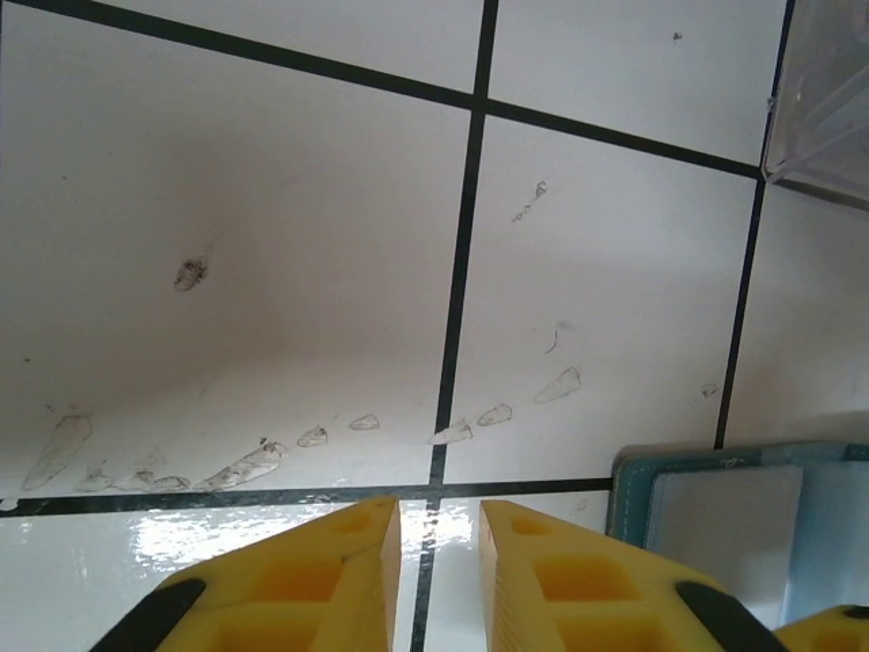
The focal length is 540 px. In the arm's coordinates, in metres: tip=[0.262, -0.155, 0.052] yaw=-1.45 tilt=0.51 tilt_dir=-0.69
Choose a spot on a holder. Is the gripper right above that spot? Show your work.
Holder: pixel (632, 508)
Where the gripper would land: (371, 447)
Error right in the image ≈ 0.079 m
Error up in the image ≈ -0.029 m
Image right, in the arm's axes = (cos(yaw), sin(yaw)) = (cos(-1.45), sin(-1.45)) = (0.121, -0.993)
Image up, in the arm's axes = (-sin(yaw), cos(yaw)) = (0.993, 0.121)
Move = error right × image right + error up × image up = 0.079 × (0.121, -0.993) + (-0.029) × (0.993, 0.121) = (-0.019, -0.082) m
Goal = tip + move = (0.262, -0.155) + (-0.019, -0.082) = (0.243, -0.237) m
Distance to move = √((-0.019)² + (-0.082)²) = 0.084 m
Lined up (within 0.02 m)? 0.084 ≥ 0.02, so no
